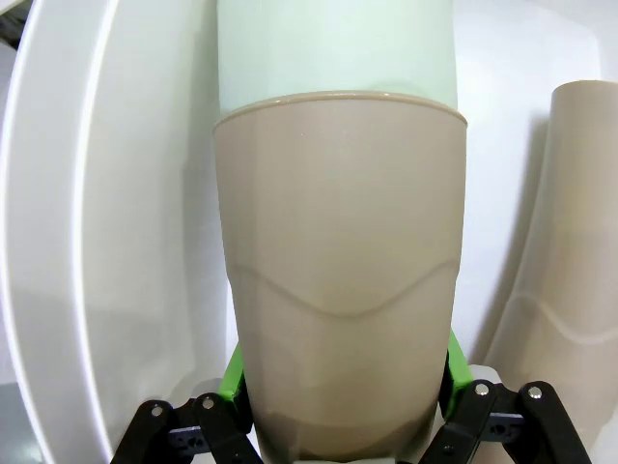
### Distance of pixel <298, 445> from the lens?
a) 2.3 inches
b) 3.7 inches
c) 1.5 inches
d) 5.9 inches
b

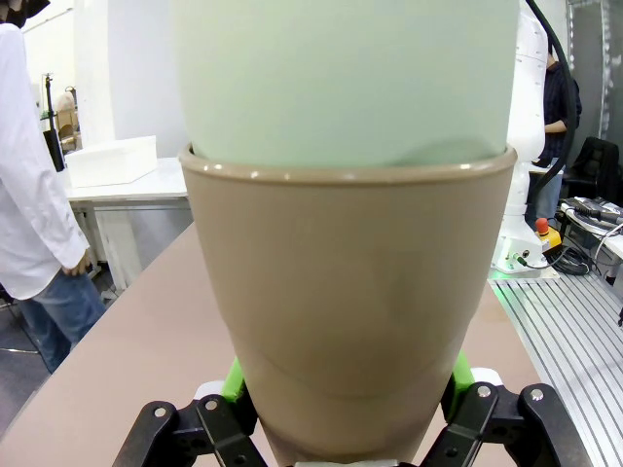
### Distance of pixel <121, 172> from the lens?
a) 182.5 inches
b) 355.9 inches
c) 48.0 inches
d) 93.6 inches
c

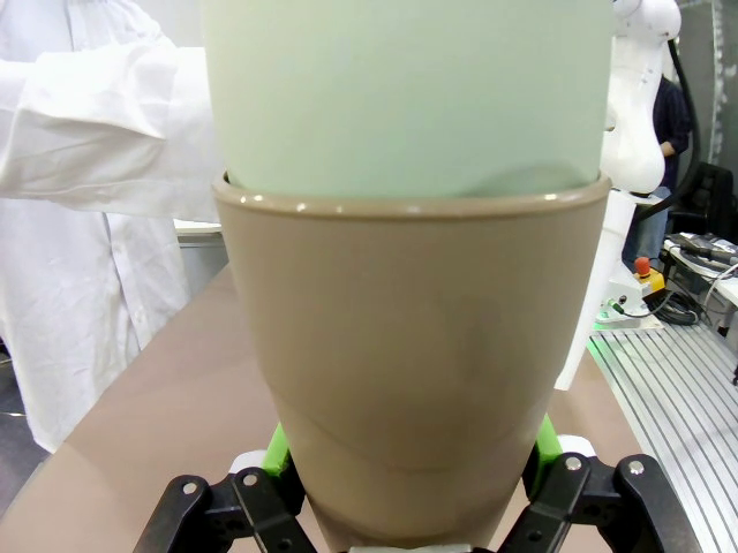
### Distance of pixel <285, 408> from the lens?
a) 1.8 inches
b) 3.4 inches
b

